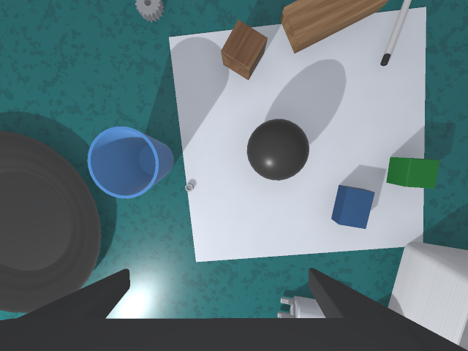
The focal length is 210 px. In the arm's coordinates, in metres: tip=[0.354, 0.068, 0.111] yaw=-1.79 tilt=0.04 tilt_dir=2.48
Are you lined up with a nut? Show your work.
Nut: pixel (187, 189)
Going straight down, the gripper lands at: (231, 202)
Gap right in the image ≈ -0.057 m
Gap up in the image ≈ 0.018 m
Image right, in the arm's axes = (cos(yaw), sin(yaw)) = (cos(-1.79), sin(-1.79)) = (-0.217, -0.976)
Image up, in the arm's axes = (-sin(yaw), cos(yaw)) = (0.976, -0.217)
Move = gap right × image right + gap up × image up = -0.057 × (-0.217, -0.976) + 0.018 × (0.976, -0.217) = (0.030, 0.052) m
New position = tip + move = (0.354, 0.068) + (0.030, 0.052) = (0.384, 0.120) m
Distance to move = √(0.030² + 0.052²) = 0.060 m
Lined up (within 0.02 m)? 0.060 ≥ 0.02, so no
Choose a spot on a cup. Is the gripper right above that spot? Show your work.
Cup: pixel (128, 161)
Going straight down, the gripper lands at: (231, 202)
Gap right in the image ≈ -0.123 m
Gap up in the image ≈ 0.056 m
Image right, in the arm's axes = (cos(yaw), sin(yaw)) = (cos(-1.79), sin(-1.79)) = (-0.217, -0.976)
Image up, in the arm's axes = (-sin(yaw), cos(yaw)) = (0.976, -0.217)
Move = gap right × image right + gap up × image up = -0.123 × (-0.217, -0.976) + 0.056 × (0.976, -0.217) = (0.081, 0.108) m
New position = tip + move = (0.354, 0.068) + (0.081, 0.108) = (0.435, 0.176) m
Distance to move = √(0.081² + 0.108²) = 0.135 m
Lined up (within 0.02 m)? 0.135 ≥ 0.02, so no
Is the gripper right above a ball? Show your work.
Ball: pixel (278, 149)
Going straight down, the gripper lands at: (231, 202)
Gap right in the image ≈ 0.048 m
Gap up in the image ≈ 0.069 m
Image right, in the arm's axes = (cos(yaw), sin(yaw)) = (cos(-1.79), sin(-1.79)) = (-0.217, -0.976)
Image up, in the arm's axes = (-sin(yaw), cos(yaw)) = (0.976, -0.217)
Move = gap right × image right + gap up × image up = 0.048 × (-0.217, -0.976) + 0.069 × (0.976, -0.217) = (0.057, -0.062) m
New position = tip + move = (0.354, 0.068) + (0.057, -0.062) = (0.411, 0.006) m
Distance to move = √(0.057² + (-0.062)²) = 0.084 m
Lined up (within 0.02 m)? 0.084 ≥ 0.02, so no
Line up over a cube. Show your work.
Cube: pixel (243, 50)
Going straight down, the gripper lands at: (231, 202)
Gap right in the image ≈ 0.016 m
Gap up in the image ≈ 0.173 m
Image right, in the arm's axes = (cos(yaw), sin(yaw)) = (cos(-1.79), sin(-1.79)) = (-0.217, -0.976)
Image up, in the arm's axes = (-sin(yaw), cos(yaw)) = (0.976, -0.217)
Move = gap right × image right + gap up × image up = 0.016 × (-0.217, -0.976) + 0.173 × (0.976, -0.217) = (0.165, -0.053) m
New position = tip + move = (0.354, 0.068) + (0.165, -0.053) = (0.519, 0.015) m
Distance to move = √(0.165² + (-0.053)²) = 0.173 m
Lined up before the move (within 0.02 m)? 0.173 ≥ 0.02, so no
